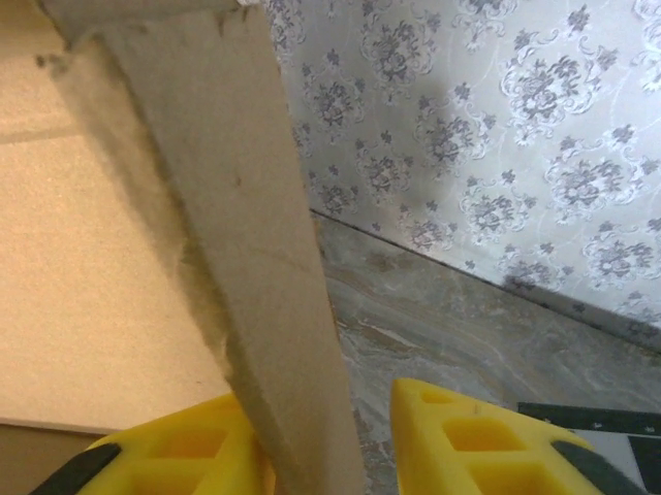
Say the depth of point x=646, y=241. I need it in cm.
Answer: 32.8 centimeters
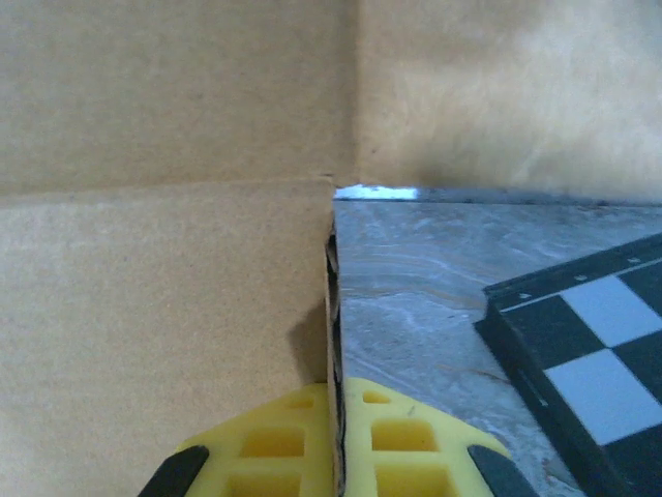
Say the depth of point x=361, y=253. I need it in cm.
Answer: 33.8 centimeters
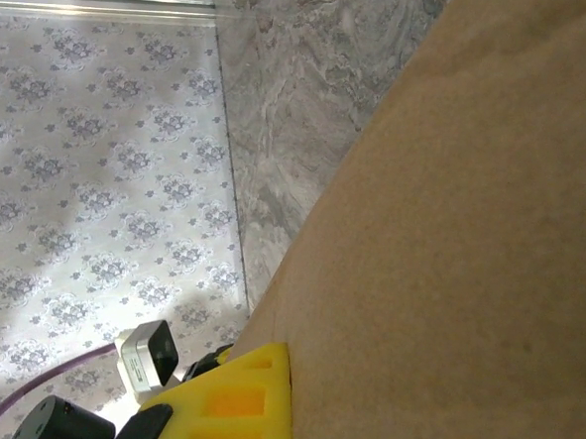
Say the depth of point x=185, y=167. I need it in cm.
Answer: 67.0 centimeters
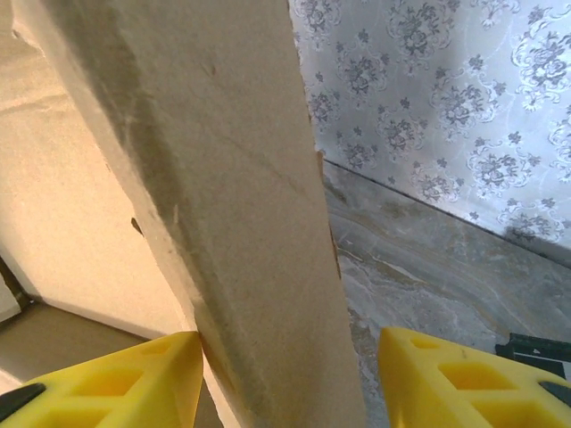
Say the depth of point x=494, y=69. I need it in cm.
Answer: 31.0 centimeters
